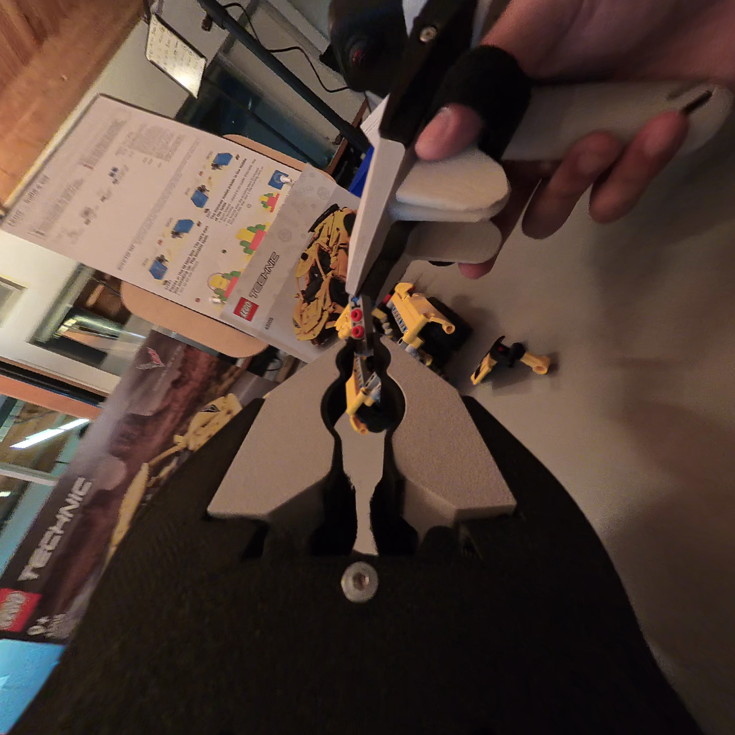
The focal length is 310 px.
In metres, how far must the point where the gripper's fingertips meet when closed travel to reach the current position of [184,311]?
0.416

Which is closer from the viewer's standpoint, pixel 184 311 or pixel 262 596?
pixel 262 596

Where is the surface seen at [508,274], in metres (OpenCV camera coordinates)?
(0.114, -0.075, 0.249)

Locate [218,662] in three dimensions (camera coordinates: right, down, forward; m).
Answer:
(-0.020, 0.040, 0.041)

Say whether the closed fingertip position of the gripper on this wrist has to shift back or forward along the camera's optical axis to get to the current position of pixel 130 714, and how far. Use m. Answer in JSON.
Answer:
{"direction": "back", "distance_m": 0.115}

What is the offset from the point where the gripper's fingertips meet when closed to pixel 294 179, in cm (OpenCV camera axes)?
(-12.0, -29.4, 35.3)

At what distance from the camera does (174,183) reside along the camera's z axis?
492mm

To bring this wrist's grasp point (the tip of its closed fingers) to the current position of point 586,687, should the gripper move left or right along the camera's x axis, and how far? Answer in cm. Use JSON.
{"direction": "right", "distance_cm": 2.8}

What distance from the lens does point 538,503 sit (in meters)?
0.066

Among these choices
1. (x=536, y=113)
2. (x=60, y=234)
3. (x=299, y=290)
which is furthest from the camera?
(x=60, y=234)

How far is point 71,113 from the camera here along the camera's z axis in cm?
292.7

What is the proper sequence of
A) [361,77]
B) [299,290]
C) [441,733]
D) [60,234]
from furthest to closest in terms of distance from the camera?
[60,234] → [299,290] → [361,77] → [441,733]

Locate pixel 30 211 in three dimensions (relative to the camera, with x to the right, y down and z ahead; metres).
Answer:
(-0.525, -0.244, 0.481)

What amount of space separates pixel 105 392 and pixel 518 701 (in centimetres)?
413.2

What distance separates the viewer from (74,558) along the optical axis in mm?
373

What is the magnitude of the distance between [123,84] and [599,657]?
4963mm

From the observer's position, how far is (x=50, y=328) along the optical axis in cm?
309.0

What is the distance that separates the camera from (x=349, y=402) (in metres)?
0.265

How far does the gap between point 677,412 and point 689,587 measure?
61 millimetres

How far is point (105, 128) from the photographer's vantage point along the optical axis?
515 mm

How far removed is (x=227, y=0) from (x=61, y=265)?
3.537 metres

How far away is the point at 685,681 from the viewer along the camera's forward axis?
0.094 m

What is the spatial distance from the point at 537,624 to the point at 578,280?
0.202 m

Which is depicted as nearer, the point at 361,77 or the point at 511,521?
the point at 511,521

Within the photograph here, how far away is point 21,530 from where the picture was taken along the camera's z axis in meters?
3.062

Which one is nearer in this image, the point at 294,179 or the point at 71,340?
the point at 294,179

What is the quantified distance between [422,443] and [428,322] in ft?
0.554
